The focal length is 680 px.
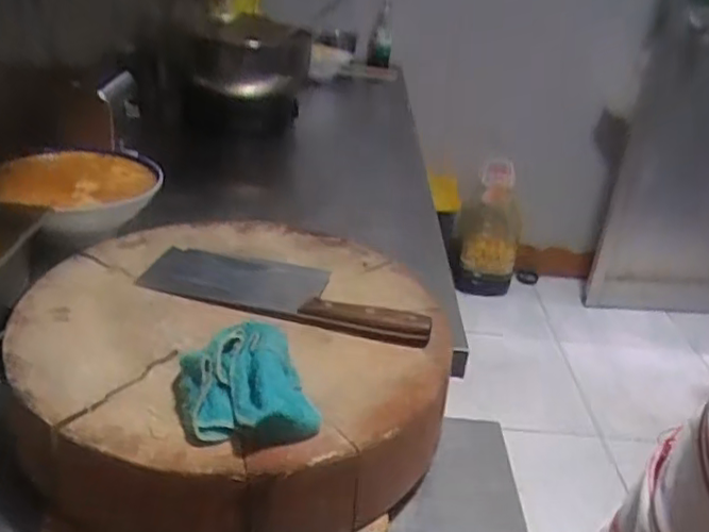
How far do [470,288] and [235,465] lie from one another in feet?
6.649

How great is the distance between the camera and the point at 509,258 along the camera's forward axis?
2.492 meters

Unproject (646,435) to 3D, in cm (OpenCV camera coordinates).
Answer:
(89.6, 52.0, 209.1)

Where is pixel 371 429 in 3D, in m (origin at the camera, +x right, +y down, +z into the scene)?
(0.014, 0.130, 0.544)

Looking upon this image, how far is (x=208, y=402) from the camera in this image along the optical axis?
53.3 cm

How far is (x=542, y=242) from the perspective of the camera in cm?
256.1

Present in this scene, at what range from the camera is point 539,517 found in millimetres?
1967

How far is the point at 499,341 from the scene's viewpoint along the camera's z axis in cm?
218.9

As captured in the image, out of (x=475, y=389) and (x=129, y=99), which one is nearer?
(x=129, y=99)

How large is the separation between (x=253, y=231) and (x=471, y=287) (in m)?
1.724

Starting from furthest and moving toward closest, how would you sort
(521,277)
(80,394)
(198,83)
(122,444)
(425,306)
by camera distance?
(521,277) > (198,83) > (425,306) > (80,394) > (122,444)

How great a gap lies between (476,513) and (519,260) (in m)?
1.980

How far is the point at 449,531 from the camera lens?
0.602m

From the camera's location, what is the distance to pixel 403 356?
0.622 m

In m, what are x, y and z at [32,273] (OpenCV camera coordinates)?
(-0.398, 0.010, 0.843)

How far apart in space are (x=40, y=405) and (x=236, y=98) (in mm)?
1032

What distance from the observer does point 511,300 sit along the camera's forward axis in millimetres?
2411

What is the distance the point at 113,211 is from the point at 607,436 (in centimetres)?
163.0

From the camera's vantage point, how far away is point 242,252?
78.4 centimetres

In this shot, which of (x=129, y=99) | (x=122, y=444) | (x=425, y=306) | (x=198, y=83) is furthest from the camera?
(x=198, y=83)

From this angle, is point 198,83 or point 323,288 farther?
point 198,83

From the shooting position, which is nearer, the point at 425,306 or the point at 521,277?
the point at 425,306

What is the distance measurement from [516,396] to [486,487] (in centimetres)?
137.2
